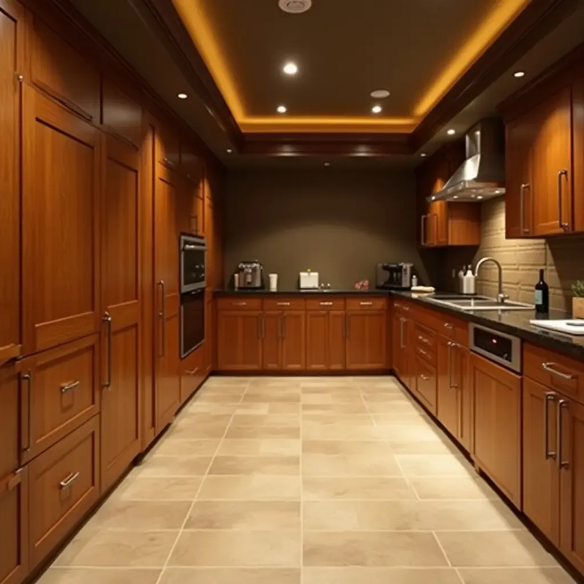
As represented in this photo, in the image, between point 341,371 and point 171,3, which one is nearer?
point 171,3

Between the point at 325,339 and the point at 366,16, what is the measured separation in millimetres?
3305

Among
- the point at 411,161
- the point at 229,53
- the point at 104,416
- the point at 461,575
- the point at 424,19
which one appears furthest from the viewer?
the point at 411,161

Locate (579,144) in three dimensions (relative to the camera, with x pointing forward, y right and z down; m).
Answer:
(2.47, 1.45, -0.75)

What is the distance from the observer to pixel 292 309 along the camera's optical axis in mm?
5305

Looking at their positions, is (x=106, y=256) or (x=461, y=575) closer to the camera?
(x=461, y=575)

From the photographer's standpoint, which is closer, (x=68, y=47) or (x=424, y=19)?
(x=68, y=47)

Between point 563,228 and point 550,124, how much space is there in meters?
0.61

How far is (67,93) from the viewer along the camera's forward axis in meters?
2.01

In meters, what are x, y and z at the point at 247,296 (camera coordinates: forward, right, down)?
(5.30, -0.48, 0.05)

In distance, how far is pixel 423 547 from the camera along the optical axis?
2.07 metres

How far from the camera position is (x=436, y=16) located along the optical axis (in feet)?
9.15

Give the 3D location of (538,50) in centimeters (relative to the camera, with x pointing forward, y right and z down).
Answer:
(251, 127, -124)

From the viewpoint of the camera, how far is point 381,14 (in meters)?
2.74

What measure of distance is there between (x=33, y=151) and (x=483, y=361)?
234 cm

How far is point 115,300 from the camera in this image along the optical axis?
2.54 m

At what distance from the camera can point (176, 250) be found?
371 cm

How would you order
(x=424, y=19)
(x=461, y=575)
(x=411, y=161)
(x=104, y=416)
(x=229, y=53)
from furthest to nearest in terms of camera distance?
(x=411, y=161)
(x=229, y=53)
(x=424, y=19)
(x=104, y=416)
(x=461, y=575)

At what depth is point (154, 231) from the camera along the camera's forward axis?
3.16 metres

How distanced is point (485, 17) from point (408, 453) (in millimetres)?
2671

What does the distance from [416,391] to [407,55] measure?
2.66 meters

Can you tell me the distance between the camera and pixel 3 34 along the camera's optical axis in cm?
158

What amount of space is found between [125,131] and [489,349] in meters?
2.28
